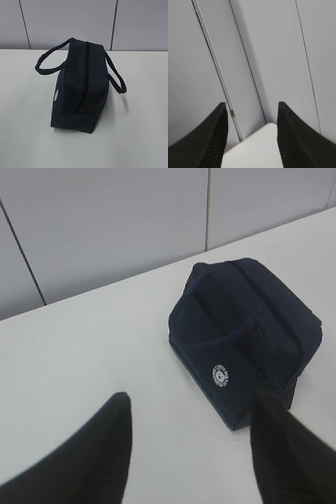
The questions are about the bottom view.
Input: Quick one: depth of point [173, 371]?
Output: 57cm
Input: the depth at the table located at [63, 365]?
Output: 58cm
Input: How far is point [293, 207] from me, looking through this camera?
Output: 83cm
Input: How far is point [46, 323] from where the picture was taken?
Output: 64cm
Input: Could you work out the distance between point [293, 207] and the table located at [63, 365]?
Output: 64cm
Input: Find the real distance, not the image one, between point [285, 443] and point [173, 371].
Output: 48cm
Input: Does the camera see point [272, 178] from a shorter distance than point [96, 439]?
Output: Nope
